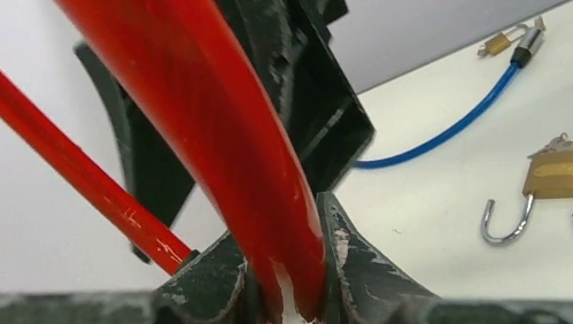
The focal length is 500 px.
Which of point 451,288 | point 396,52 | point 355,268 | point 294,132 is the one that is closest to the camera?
point 355,268

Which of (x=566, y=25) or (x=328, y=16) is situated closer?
(x=328, y=16)

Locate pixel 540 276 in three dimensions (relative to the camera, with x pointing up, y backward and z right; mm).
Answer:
(-108, -464, 239)

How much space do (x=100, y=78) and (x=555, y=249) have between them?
43.1 cm

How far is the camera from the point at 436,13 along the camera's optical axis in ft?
2.900

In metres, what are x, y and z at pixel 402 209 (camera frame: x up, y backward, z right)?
(-0.064, -0.667, 0.156)

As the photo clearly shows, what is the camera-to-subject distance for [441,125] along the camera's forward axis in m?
0.727

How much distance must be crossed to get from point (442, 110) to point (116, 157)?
55.7 centimetres

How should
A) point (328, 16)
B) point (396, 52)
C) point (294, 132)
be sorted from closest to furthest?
point (294, 132) → point (328, 16) → point (396, 52)

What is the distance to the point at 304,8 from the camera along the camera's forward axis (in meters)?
0.206

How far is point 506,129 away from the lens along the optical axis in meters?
0.624

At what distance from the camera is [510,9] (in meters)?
0.830

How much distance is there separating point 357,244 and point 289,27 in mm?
125

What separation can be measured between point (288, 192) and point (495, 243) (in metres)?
0.499

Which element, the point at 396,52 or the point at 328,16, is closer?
the point at 328,16

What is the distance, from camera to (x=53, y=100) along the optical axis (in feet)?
2.722

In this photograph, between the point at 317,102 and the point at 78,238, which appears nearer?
the point at 317,102

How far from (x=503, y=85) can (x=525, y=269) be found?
302 millimetres

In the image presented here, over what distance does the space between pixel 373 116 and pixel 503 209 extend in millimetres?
380

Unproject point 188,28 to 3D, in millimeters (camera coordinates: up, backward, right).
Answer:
(16, -60, -12)

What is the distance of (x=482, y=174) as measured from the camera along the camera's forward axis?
0.602m

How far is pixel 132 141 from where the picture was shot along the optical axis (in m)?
0.263

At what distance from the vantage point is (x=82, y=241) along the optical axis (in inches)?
31.59
